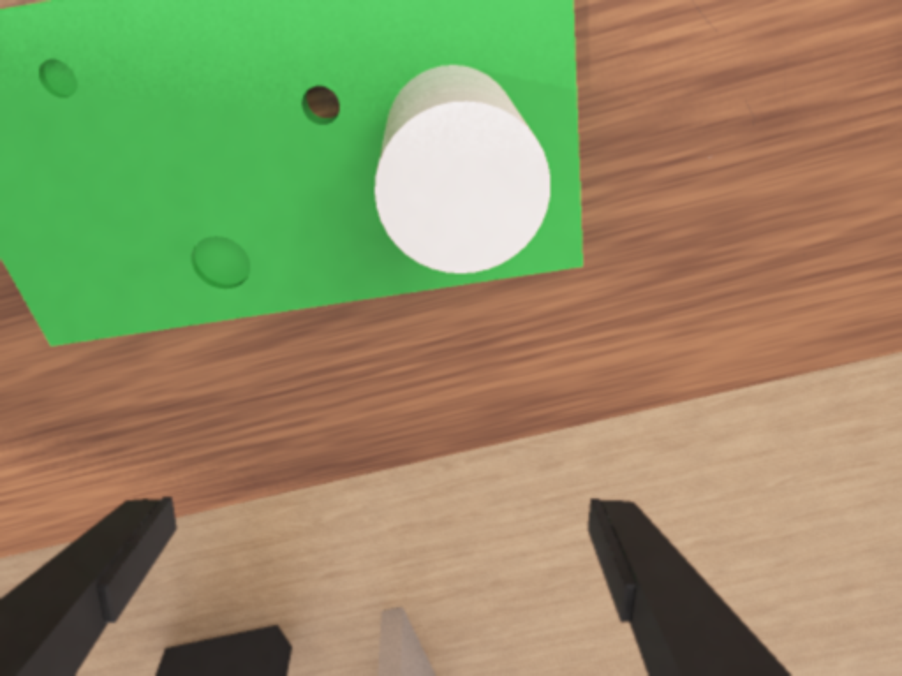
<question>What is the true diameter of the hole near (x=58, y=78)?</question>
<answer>approx. 0.01 metres</answer>
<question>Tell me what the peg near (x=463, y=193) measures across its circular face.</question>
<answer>approx. 0.04 metres</answer>
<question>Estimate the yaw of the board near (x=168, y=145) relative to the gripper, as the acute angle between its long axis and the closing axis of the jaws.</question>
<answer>approx. 9°</answer>
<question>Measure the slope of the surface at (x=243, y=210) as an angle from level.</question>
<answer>approx. 0°</answer>
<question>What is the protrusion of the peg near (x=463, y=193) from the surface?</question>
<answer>approx. 0.06 metres</answer>
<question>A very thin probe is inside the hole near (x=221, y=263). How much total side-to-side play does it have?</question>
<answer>approx. 0.02 metres</answer>
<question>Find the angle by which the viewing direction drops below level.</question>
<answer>approx. 59°</answer>
